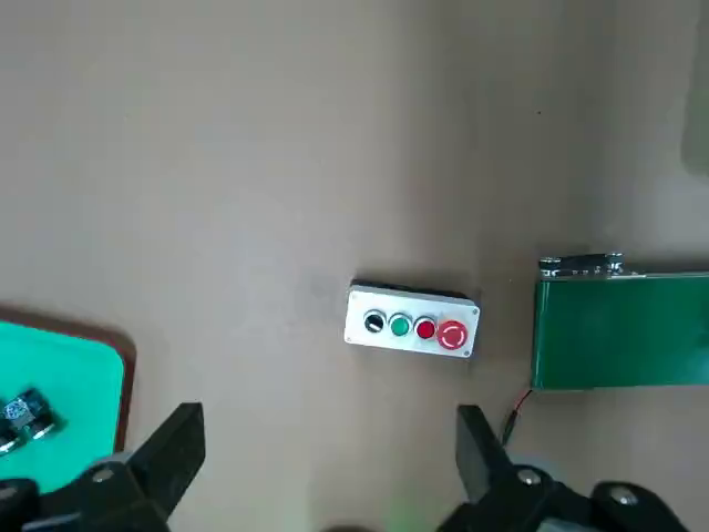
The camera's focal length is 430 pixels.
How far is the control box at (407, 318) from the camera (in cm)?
56.2
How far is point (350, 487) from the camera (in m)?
0.685
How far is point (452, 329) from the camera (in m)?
0.542
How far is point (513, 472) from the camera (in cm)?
9.9
